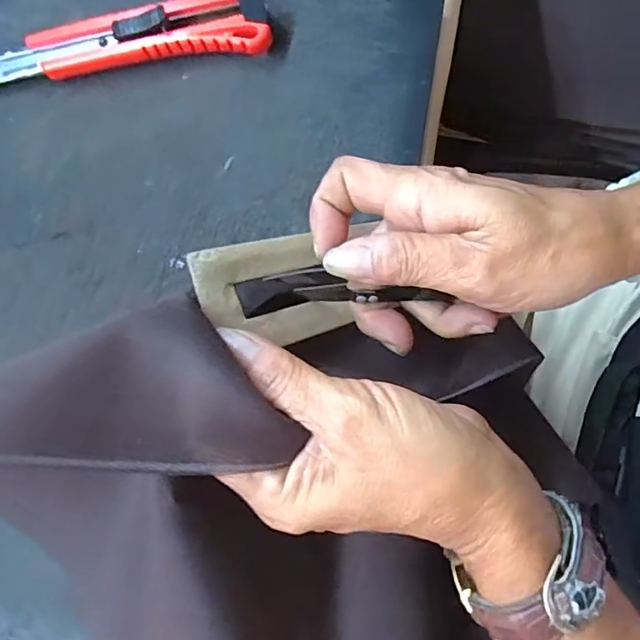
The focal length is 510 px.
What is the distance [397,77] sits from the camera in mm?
283

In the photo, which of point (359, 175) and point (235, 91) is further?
point (235, 91)

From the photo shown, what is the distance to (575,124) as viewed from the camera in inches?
19.03

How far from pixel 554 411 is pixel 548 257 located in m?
0.203

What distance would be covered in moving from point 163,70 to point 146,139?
0.143ft

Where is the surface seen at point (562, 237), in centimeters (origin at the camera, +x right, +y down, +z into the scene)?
(8.2, -2.8, 16.7)

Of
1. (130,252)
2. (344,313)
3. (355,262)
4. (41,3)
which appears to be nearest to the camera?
(355,262)

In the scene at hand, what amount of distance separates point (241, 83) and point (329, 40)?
2.29 inches

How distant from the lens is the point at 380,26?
0.956ft

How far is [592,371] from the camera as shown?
0.319 metres

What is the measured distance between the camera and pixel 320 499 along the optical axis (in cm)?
16.4

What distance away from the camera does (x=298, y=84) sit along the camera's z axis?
0.289 m

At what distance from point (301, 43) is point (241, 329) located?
0.649ft

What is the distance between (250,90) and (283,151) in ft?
0.137

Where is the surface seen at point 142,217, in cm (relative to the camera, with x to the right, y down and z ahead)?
(-9.3, -5.4, 27.5)

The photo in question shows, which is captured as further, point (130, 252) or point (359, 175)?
point (130, 252)

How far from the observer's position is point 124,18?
0.283 meters

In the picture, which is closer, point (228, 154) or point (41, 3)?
point (228, 154)

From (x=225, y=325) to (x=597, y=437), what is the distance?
23.0 cm

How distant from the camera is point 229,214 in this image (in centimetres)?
27.2

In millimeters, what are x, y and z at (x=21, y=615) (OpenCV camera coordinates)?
(-127, 126, 232)

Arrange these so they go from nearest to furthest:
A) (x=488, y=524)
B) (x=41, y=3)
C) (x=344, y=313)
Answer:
(x=488, y=524), (x=344, y=313), (x=41, y=3)

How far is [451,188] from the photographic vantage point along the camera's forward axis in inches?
6.87
